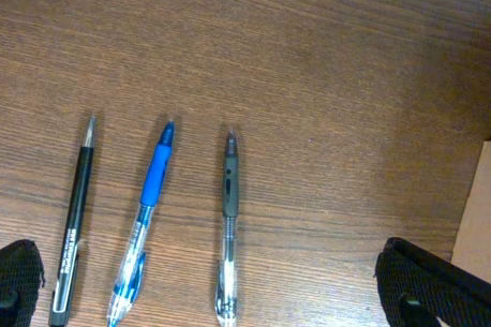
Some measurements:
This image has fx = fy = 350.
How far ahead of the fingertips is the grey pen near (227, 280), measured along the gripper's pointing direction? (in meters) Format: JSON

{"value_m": 0.096}

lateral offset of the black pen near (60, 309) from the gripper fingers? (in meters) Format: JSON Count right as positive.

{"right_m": -0.098}

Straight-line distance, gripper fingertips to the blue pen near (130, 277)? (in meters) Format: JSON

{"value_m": 0.154}

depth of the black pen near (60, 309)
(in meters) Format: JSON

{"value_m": 0.220}

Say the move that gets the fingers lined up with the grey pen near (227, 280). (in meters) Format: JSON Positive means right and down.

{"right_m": 0.009, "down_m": 0.119}

